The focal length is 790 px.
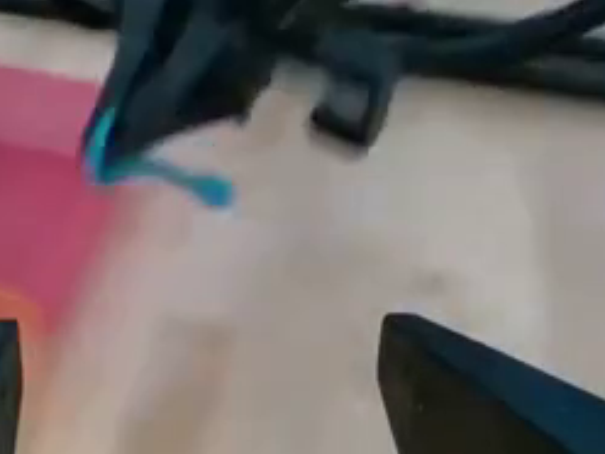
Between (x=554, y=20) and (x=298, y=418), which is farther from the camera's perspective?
(x=554, y=20)

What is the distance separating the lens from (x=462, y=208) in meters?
0.59

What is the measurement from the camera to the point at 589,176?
63.2cm

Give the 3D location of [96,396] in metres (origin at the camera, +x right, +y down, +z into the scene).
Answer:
(-0.121, 0.100, 0.452)

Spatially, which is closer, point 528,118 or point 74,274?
point 74,274

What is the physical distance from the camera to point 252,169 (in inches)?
23.31

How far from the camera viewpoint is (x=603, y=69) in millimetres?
692

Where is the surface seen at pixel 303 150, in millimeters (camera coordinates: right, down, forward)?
(-2, -58, 613)

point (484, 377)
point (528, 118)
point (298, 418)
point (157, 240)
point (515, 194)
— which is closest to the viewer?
point (484, 377)

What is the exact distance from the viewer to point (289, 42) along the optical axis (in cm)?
34.6

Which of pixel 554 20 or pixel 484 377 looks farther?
pixel 554 20

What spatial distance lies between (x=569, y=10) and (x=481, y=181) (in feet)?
0.49

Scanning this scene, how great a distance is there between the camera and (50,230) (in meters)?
0.53

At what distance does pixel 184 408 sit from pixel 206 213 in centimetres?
15.3

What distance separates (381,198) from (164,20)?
28.5 centimetres

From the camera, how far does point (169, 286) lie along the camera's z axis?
1.680ft

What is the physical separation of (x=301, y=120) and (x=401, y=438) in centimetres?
54.4

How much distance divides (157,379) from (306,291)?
0.379ft

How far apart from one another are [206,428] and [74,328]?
0.343 ft

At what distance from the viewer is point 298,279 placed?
0.53 m

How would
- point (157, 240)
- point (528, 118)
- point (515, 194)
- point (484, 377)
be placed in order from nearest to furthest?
point (484, 377) → point (157, 240) → point (515, 194) → point (528, 118)

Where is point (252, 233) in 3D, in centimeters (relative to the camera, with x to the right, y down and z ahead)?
(-3.6, 0.4, 55.2)

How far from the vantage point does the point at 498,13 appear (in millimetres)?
749
